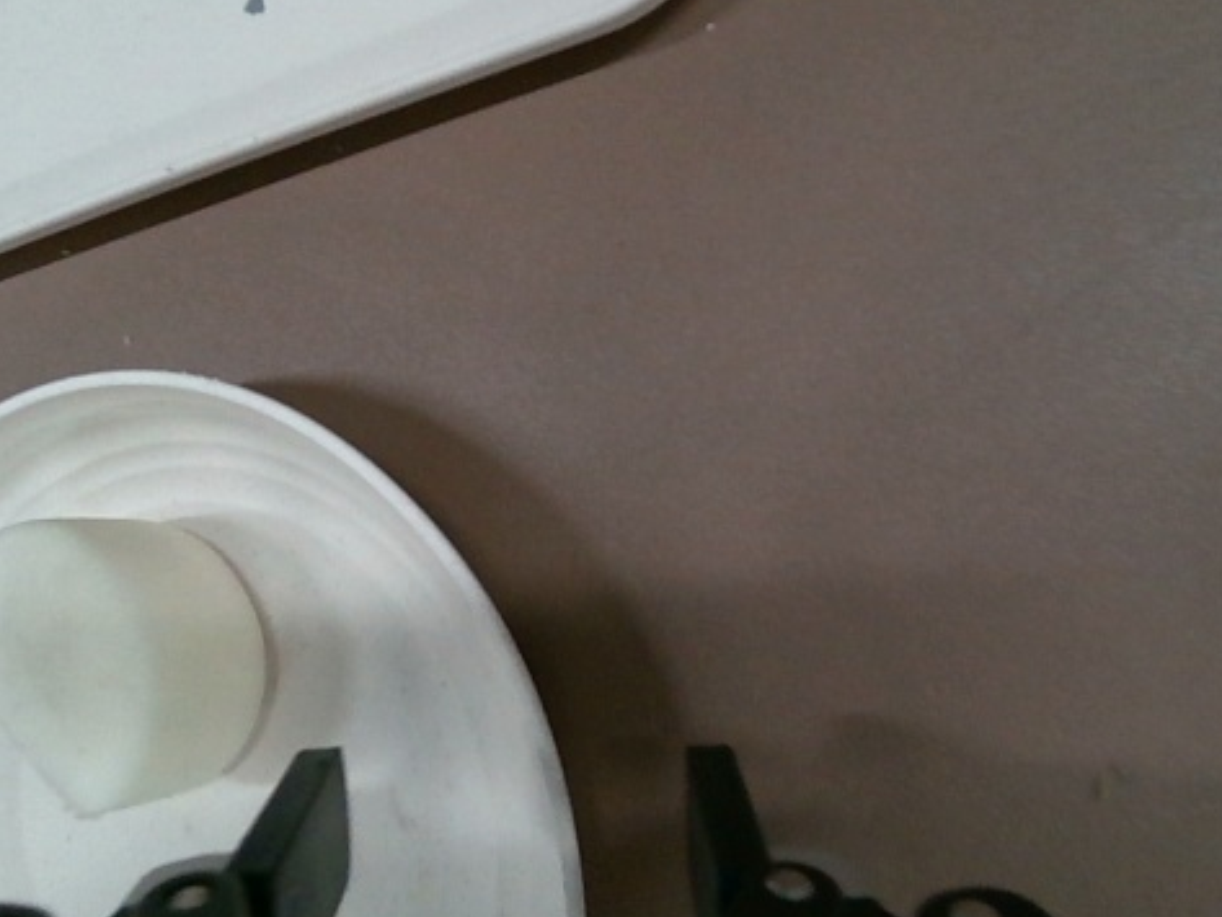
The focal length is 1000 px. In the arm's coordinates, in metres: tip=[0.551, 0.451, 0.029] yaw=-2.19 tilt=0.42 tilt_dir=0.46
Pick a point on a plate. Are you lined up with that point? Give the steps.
Plate: at (445, 662)
Going straight down, the gripper lands at: (539, 777)
Gap right in the picture ~ -0.021 m
Gap up in the picture ~ 0.018 m
Picture right, in the arm's axes = (cos(yaw), sin(yaw)) = (cos(-2.19), sin(-2.19)) = (-0.580, -0.814)
Picture up, in the arm's axes = (-sin(yaw), cos(yaw)) = (0.814, -0.580)
Move = gap right * picture right + gap up * picture up = -0.021 * (-0.580, -0.814) + 0.018 * (0.814, -0.580) = (0.027, 0.007) m
New position = tip + move = (0.551, 0.451) + (0.027, 0.007) = (0.578, 0.458) m
Distance to move = sqrt(0.027**2 + 0.007**2) = 0.028 m
Lined up (within 0.02 m)? 0.028 >= 0.02, so no
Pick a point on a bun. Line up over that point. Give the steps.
Bun: at (109, 644)
Going straight down, the gripper lands at: (539, 777)
Gap right in the picture ~ -0.068 m
Gap up in the picture ~ 0.024 m
Picture right, in the arm's axes = (cos(yaw), sin(yaw)) = (cos(-2.19), sin(-2.19)) = (-0.580, -0.814)
Picture up, in the arm's axes = (-sin(yaw), cos(yaw)) = (0.814, -0.580)
Move = gap right * picture right + gap up * picture up = -0.068 * (-0.580, -0.814) + 0.024 * (0.814, -0.580) = (0.059, 0.041) m
New position = tip + move = (0.551, 0.451) + (0.059, 0.041) = (0.610, 0.492) m
Distance to move = sqrt(0.059**2 + 0.041**2) = 0.072 m
Lined up before the move (within 0.02 m)? 0.072 >= 0.02, so no
